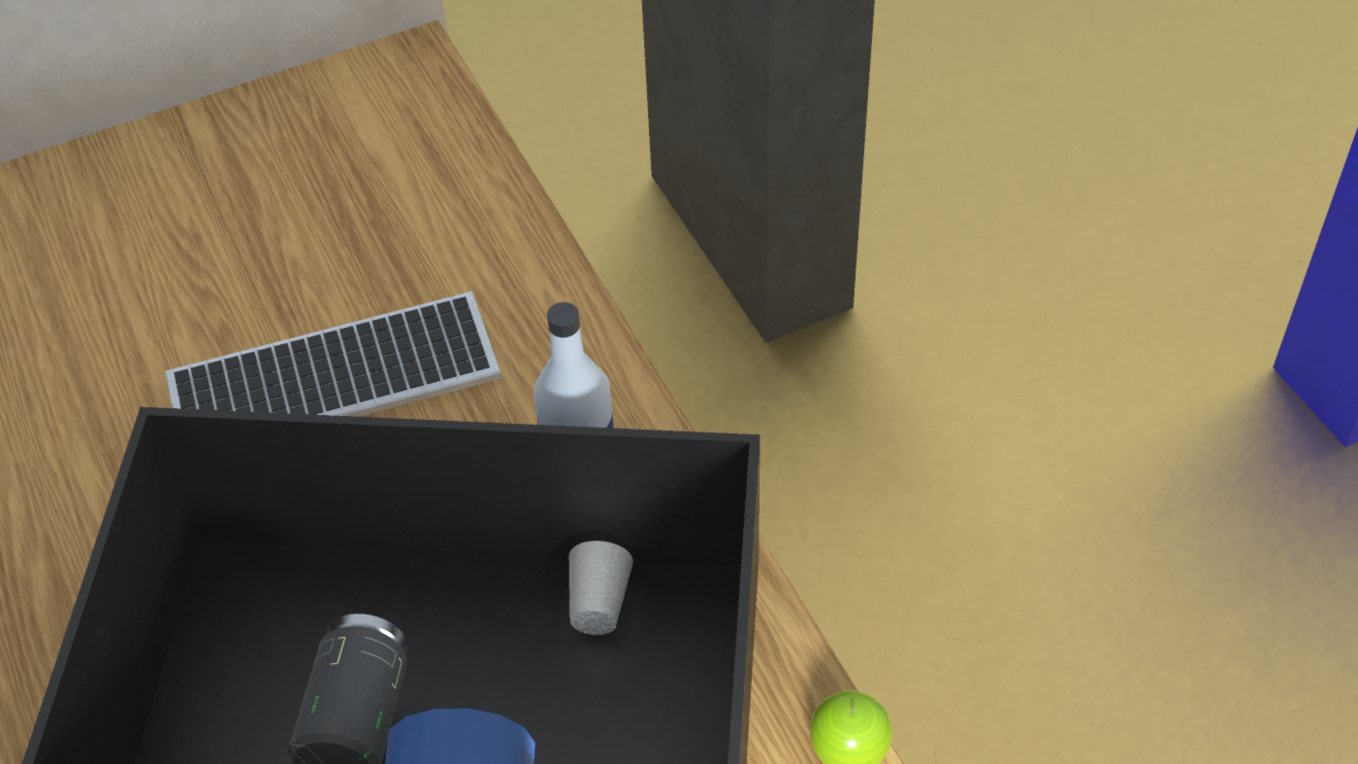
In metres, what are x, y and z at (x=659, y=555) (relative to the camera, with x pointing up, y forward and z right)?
(-0.178, 1.893, -0.020)

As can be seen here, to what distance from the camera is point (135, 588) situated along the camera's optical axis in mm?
1760

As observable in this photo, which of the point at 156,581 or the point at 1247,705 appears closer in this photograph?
the point at 156,581

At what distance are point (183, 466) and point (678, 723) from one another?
555mm

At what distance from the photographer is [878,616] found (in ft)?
9.04

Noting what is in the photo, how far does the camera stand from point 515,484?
1814 millimetres

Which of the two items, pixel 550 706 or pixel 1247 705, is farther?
pixel 1247 705

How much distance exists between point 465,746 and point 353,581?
82.8 cm

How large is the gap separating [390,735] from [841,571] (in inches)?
68.03

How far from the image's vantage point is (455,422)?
1.75 meters

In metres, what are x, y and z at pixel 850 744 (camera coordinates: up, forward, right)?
(-0.336, 1.703, 0.159)

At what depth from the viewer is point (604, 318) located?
2.12m

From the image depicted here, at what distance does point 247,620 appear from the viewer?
1.88 m

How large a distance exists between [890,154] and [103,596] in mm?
2020

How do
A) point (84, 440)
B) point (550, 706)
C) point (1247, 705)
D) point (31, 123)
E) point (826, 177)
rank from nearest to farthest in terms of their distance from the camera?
point (550, 706) < point (84, 440) < point (31, 123) < point (1247, 705) < point (826, 177)

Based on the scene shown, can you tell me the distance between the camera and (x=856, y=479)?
2915 mm

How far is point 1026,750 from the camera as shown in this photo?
261.0cm
